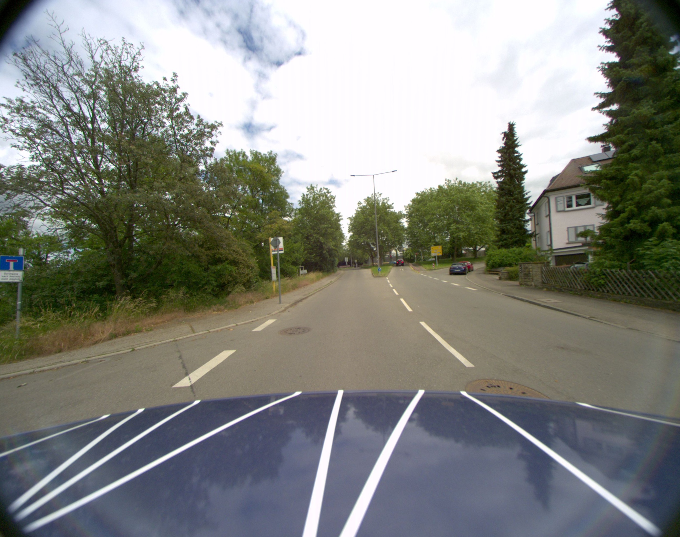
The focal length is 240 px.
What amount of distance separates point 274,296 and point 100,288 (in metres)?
7.03

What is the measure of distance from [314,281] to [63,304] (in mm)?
17857

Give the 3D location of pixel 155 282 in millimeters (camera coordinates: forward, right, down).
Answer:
(9643, -7496, 466)

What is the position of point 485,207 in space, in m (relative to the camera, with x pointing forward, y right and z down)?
(48.33, 29.20, -12.91)

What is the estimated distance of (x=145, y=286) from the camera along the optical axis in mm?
10190

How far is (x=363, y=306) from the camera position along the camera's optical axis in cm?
992

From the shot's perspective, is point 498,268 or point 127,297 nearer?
point 127,297

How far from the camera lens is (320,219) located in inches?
1364

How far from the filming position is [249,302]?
1102 cm

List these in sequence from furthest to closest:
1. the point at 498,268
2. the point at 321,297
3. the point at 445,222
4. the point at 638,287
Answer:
the point at 445,222 → the point at 498,268 → the point at 321,297 → the point at 638,287

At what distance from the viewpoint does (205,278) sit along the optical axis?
1015 centimetres

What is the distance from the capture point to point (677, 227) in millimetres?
7385

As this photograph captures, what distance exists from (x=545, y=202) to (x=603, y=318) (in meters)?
23.0

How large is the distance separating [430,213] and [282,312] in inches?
2112

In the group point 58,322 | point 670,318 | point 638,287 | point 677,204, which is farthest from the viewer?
point 677,204

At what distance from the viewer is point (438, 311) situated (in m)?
8.23

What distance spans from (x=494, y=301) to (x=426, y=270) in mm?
30566

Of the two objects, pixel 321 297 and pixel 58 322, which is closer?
pixel 58 322

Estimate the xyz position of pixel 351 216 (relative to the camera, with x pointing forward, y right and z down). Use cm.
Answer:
(6103, 267, -1389)

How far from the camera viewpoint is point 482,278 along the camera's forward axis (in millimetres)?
20328

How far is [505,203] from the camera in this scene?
89.0ft

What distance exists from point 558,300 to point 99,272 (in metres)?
17.0

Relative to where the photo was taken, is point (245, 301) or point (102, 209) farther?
point (245, 301)
